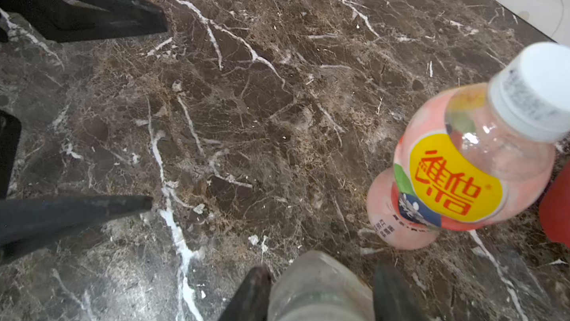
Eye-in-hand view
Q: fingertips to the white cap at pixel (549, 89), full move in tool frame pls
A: right: 7.5 centimetres; up: 5.9 centimetres; forward: 2.3 centimetres
